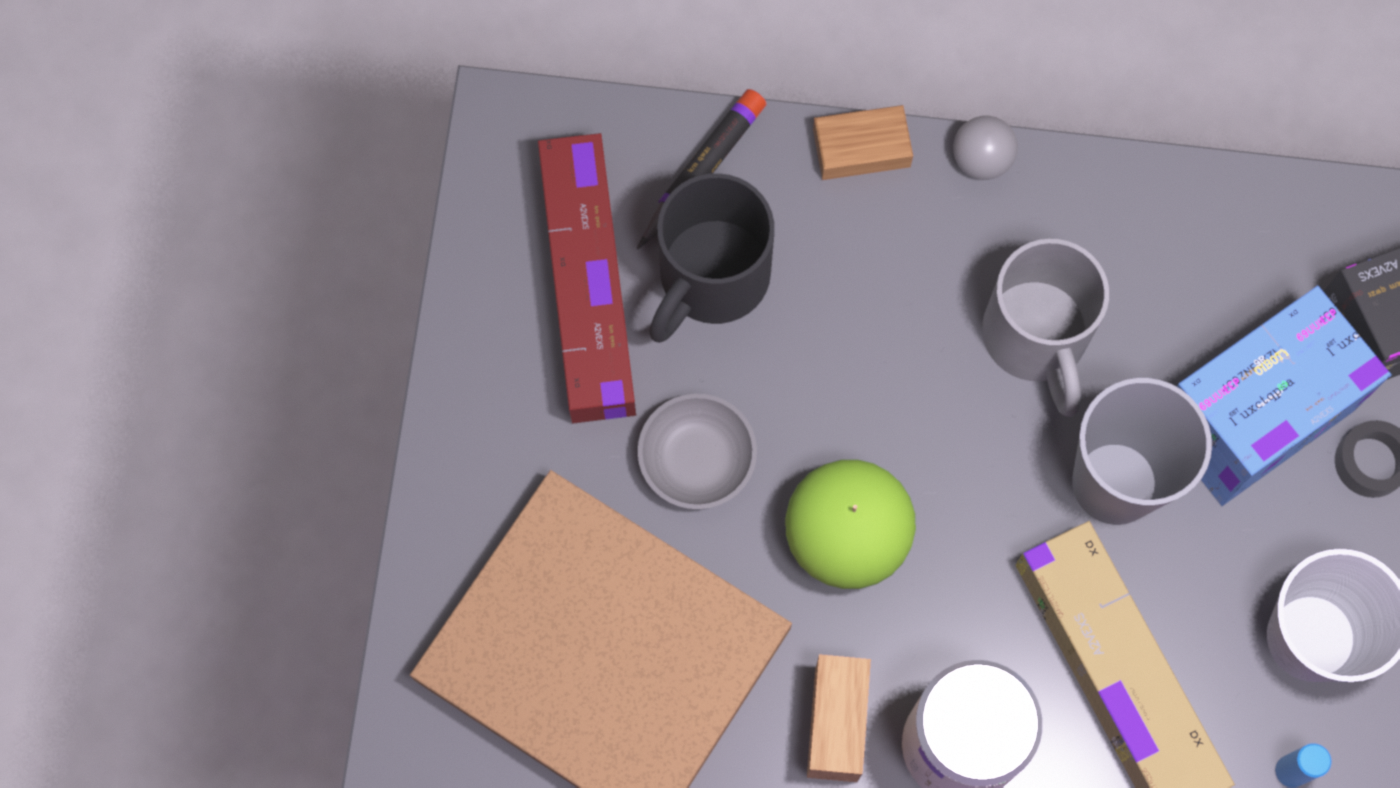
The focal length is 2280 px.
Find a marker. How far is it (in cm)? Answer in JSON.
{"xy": [713, 149], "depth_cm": 152.9}
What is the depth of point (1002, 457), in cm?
148.8
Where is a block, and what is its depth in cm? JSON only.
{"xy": [862, 142], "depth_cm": 152.4}
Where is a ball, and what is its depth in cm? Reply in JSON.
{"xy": [985, 147], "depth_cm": 150.3}
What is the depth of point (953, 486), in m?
1.48
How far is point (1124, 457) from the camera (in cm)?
148.4
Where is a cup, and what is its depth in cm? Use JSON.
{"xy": [1337, 618], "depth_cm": 145.4}
